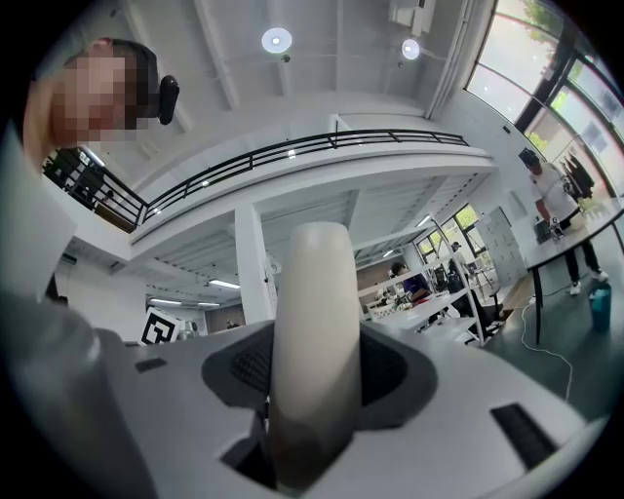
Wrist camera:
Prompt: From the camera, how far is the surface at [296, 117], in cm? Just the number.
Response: 254.5

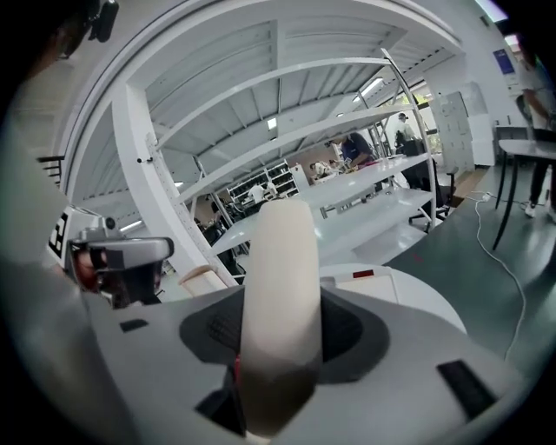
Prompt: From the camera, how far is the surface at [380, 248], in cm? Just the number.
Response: 123.4

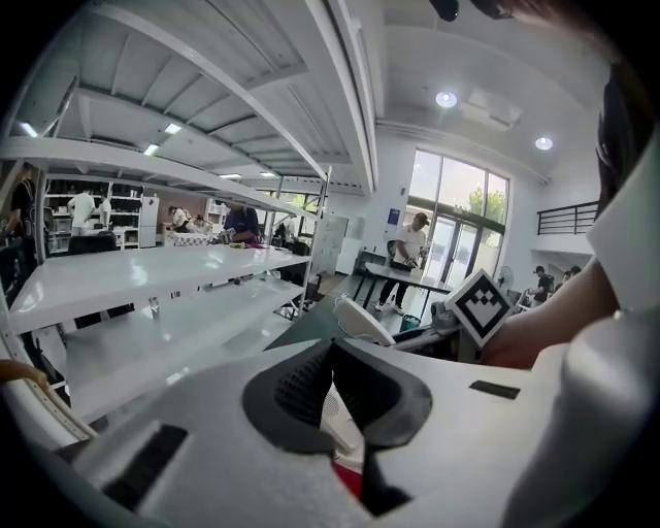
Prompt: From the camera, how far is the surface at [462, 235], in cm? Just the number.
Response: 388.6

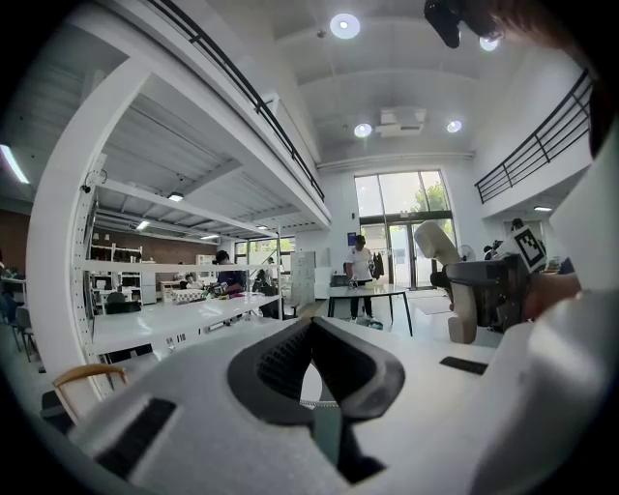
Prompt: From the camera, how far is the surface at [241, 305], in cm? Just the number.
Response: 135.7

